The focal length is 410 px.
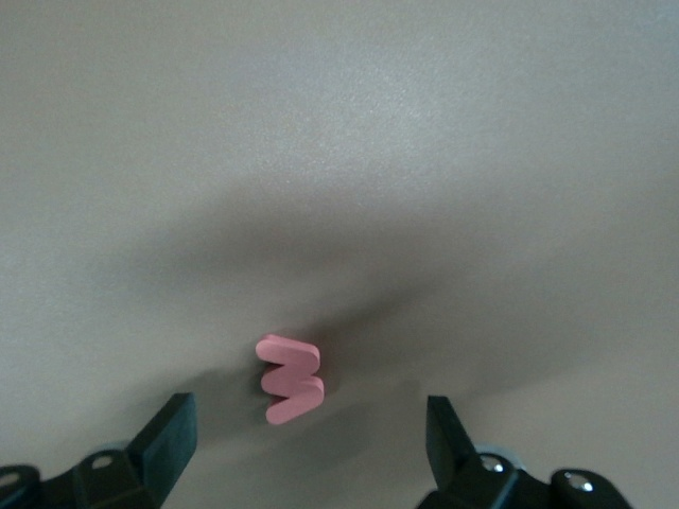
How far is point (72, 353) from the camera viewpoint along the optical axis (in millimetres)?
168

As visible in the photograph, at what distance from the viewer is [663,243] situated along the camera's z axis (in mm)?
160

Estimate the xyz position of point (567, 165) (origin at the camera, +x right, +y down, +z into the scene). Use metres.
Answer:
(0.086, -0.035, 0.157)

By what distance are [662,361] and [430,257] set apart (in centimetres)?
10.5

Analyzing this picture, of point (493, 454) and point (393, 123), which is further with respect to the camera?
point (393, 123)

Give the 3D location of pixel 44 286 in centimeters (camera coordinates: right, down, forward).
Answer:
(-12.1, 1.2, 16.5)

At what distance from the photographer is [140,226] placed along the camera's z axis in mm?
161

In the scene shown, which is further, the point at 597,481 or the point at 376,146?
the point at 376,146

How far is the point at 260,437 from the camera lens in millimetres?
173

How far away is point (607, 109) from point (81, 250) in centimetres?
21.2

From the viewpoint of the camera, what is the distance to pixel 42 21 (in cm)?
15.2

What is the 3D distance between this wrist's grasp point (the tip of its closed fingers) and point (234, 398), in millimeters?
35

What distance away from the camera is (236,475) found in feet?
0.576

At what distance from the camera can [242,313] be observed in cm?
16.6

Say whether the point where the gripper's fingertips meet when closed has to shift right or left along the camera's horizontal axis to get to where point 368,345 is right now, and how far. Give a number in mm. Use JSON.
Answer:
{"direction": "right", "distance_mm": 22}

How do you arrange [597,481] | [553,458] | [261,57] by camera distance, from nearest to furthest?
1. [597,481]
2. [261,57]
3. [553,458]

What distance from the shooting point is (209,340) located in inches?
6.59

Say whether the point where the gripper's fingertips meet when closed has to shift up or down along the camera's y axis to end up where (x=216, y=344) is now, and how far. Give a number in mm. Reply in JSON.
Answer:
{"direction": "up", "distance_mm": 24}

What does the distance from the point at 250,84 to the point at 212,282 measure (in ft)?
0.256

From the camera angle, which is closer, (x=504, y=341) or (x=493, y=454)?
(x=493, y=454)

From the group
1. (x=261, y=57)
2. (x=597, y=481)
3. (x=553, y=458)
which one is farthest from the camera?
(x=553, y=458)

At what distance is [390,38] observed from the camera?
0.151m

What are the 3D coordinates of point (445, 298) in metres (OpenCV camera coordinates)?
(0.041, 0.017, 0.164)

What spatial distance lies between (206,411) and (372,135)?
13.2 cm

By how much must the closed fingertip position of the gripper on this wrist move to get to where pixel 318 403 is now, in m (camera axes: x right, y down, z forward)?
(0.001, -0.001, 0.000)

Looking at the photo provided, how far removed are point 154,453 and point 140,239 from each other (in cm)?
8.2
